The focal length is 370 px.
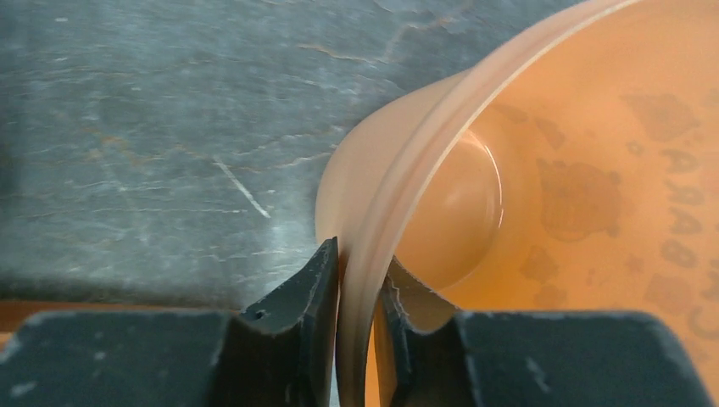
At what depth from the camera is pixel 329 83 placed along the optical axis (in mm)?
319

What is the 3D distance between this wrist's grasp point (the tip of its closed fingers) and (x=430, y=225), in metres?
0.115

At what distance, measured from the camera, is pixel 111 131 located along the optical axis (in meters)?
0.282

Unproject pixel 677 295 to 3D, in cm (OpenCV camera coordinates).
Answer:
(15.6, 4.4, 17.8)

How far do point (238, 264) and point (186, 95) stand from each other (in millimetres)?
148

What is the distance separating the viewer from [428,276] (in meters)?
0.255

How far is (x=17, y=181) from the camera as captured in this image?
27.2 cm

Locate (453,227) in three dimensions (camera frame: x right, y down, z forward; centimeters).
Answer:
(6.7, 1.6, 25.6)

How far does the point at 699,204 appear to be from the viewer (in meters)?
0.175

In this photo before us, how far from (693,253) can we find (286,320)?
8.10 inches

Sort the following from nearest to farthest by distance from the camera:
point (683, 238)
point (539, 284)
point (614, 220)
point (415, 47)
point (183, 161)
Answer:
point (683, 238) → point (614, 220) → point (539, 284) → point (183, 161) → point (415, 47)

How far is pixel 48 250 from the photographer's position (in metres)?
0.286

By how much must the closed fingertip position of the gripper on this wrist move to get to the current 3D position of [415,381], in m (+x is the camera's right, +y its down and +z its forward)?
(0.010, 0.010, -0.094)

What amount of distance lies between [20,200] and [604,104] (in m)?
0.393

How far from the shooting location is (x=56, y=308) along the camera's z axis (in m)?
0.290

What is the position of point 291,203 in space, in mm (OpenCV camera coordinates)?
(-60, -1, 330)

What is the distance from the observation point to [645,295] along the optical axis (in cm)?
18.7

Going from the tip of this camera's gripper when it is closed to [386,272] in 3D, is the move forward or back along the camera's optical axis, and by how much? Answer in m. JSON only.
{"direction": "back", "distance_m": 0.050}

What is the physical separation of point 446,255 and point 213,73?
23.1cm

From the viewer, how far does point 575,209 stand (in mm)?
220

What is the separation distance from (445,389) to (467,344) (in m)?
0.010

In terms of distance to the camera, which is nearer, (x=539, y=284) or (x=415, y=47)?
(x=539, y=284)

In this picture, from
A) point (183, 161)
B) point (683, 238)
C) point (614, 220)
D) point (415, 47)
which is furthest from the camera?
point (415, 47)

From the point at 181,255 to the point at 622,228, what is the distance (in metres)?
0.319

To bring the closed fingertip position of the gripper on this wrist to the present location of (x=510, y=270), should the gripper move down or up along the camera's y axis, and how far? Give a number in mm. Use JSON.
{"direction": "down", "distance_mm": 27}

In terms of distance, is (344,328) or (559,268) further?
(559,268)

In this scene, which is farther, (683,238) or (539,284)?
(539,284)
